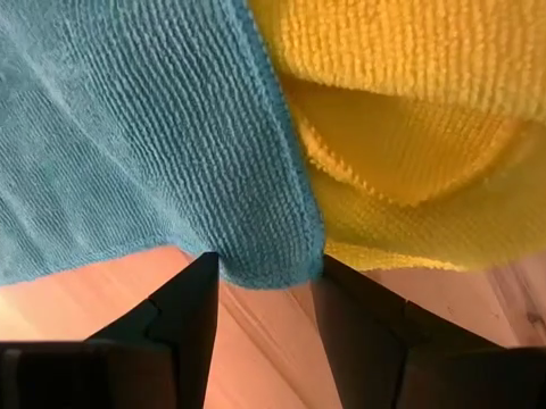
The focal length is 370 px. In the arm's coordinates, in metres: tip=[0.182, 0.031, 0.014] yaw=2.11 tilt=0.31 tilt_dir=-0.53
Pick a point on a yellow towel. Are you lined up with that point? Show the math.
Yellow towel: pixel (441, 89)
Where the gripper would land: (289, 219)
Gap right in the picture ≈ 0.034 m
Gap up in the picture ≈ 0.054 m
Picture right, in the arm's axes = (cos(yaw), sin(yaw)) = (cos(2.11), sin(2.11)) = (-0.513, 0.858)
Picture up, in the arm's axes = (-sin(yaw), cos(yaw)) = (-0.858, -0.513)
Move = gap right · picture right + gap up · picture up = 0.034 · (-0.513, 0.858) + 0.054 · (-0.858, -0.513) = (-0.064, 0.001) m
Target = tip + move = (0.182, 0.031) + (-0.064, 0.001) = (0.118, 0.032) m
Distance to move = √((-0.064)² + 0.001²) = 0.064 m
Lined up (within 0.02 m)? 0.064 ≥ 0.02, so no
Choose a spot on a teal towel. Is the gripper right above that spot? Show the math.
Teal towel: pixel (49, 142)
Where the gripper would land: (289, 219)
Gap right in the picture ≈ -0.096 m
Gap up in the picture ≈ 0.023 m
Picture right, in the arm's axes = (cos(yaw), sin(yaw)) = (cos(2.11), sin(2.11)) = (-0.513, 0.858)
Picture up, in the arm's axes = (-sin(yaw), cos(yaw)) = (-0.858, -0.513)
Move = gap right · picture right + gap up · picture up = -0.096 · (-0.513, 0.858) + 0.023 · (-0.858, -0.513) = (0.030, -0.094) m
Target = tip + move = (0.182, 0.031) + (0.030, -0.094) = (0.212, -0.063) m
Distance to move = √(0.030² + (-0.094)²) = 0.099 m
Lined up (within 0.02 m)? 0.099 ≥ 0.02, so no
